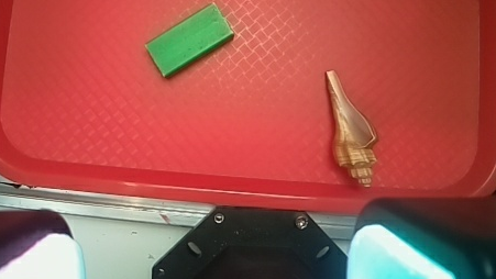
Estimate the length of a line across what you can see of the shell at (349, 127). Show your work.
True span ≈ 2.6 cm
Endpoints: (335, 129), (370, 126)
Apparent span = √((370 - 335)² + (129 - 126)²) = 35 px
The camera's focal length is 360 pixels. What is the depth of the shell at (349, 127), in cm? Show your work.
Depth = focal length × true span / apparent span = 360 × 2.6 / 35 = 26.7 cm
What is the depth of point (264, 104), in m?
0.286
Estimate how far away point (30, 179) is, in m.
0.274
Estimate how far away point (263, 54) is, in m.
0.290
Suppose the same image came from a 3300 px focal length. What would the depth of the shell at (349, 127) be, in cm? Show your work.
Depth = focal length × true span / apparent span = 3300 × 2.6 / 35 = 245.1 cm
